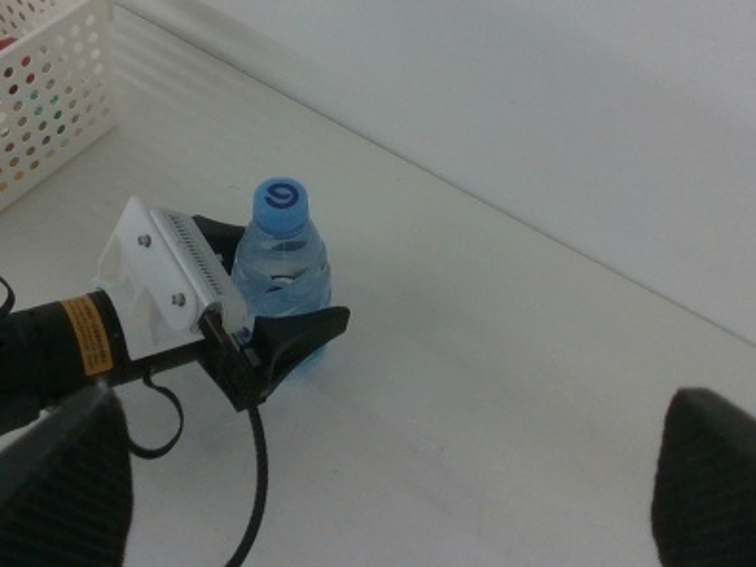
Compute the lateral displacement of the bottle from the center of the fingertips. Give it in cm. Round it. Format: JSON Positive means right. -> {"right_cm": -5}
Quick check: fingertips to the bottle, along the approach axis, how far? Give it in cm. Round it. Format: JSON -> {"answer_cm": 37}
